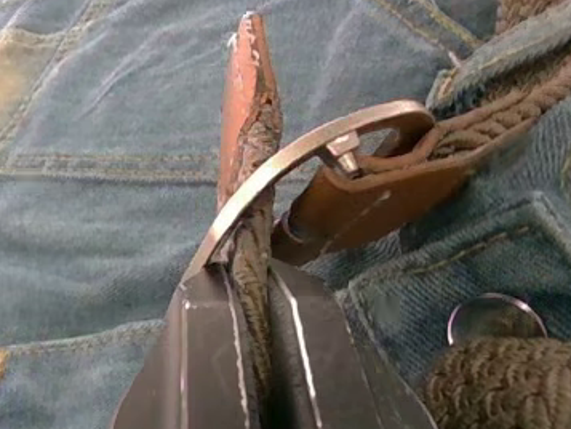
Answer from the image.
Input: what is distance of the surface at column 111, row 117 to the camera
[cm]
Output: It's 24.2 centimeters away.
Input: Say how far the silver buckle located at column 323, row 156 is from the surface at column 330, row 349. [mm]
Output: The distance is about 39 millimeters.
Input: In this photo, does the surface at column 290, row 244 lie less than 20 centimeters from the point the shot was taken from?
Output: Yes.
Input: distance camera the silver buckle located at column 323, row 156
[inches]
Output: About 3.9 inches from the camera.
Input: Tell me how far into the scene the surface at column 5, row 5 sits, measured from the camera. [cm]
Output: About 36.0 centimeters.
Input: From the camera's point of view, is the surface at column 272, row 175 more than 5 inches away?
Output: No.
